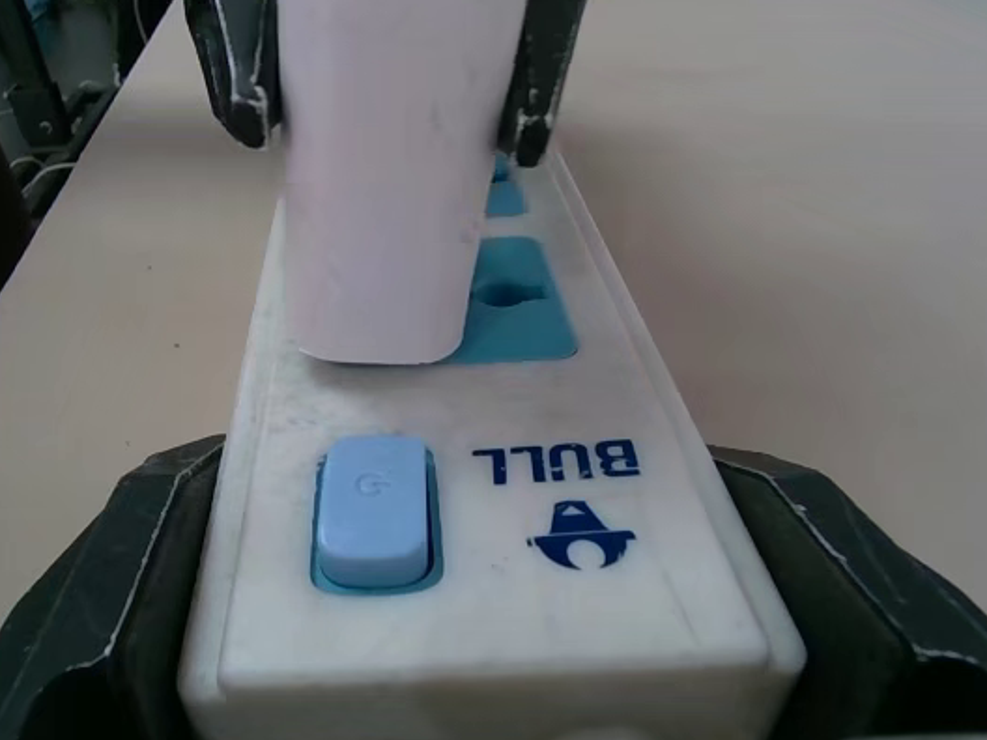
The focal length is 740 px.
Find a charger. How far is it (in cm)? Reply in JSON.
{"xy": [386, 150], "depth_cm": 7.4}
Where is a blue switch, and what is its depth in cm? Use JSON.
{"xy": [374, 512], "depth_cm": 7.2}
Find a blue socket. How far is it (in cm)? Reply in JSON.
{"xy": [522, 299], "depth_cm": 10.6}
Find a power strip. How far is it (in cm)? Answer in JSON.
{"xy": [649, 561], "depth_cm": 7.1}
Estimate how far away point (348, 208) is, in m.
0.079
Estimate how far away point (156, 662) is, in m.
0.062
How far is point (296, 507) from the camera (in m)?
0.077
